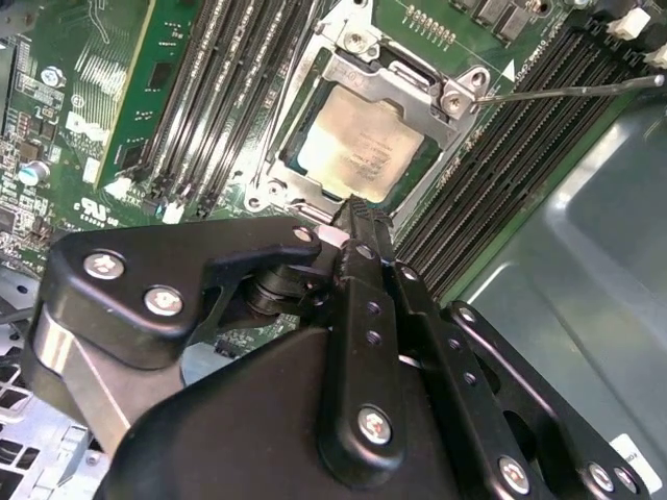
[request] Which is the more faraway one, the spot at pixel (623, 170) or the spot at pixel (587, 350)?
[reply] spot at pixel (623, 170)
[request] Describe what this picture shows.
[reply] A black robotic gripper reaches toward a processor in an open socket on a green circuit board, with rows of memory slots on both sides.
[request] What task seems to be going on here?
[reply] Installing or removing a computer processor.
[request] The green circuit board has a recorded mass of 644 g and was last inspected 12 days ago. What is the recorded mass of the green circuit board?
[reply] The green circuit board's recorded mass is 644 g.
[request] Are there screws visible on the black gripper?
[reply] Yes, several.
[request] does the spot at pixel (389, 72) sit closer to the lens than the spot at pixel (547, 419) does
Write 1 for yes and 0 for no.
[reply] 0
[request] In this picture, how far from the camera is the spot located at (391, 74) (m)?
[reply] 0.158
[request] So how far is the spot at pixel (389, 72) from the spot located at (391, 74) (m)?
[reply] 0.001
